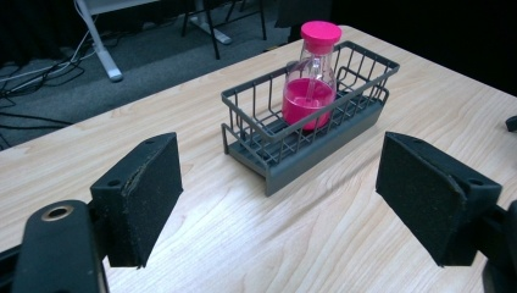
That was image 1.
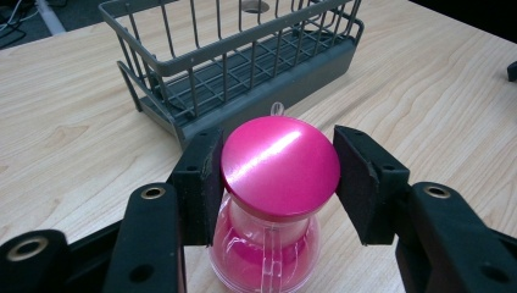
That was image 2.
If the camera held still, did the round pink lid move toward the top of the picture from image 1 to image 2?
no
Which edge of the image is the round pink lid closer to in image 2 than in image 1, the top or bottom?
bottom
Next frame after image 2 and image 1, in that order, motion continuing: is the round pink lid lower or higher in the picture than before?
higher
